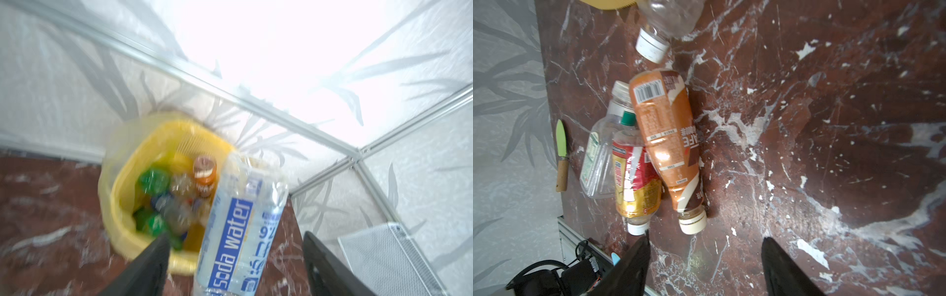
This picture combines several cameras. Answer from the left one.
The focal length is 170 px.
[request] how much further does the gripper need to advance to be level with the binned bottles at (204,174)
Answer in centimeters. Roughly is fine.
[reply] 28 cm.
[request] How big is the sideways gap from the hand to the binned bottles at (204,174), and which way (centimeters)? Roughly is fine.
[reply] 7 cm left.
